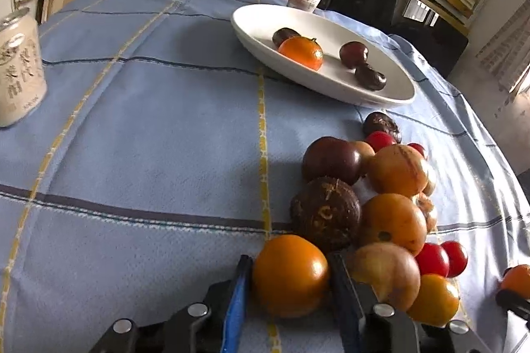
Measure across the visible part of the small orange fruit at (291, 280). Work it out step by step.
Actual size ≈ 3.8 cm
Opposite edges: (291, 234), (291, 318)
Size in the image = 318 - 234 = 84 px
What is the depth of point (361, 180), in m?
0.195
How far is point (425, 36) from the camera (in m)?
1.119
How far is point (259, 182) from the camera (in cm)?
16.3
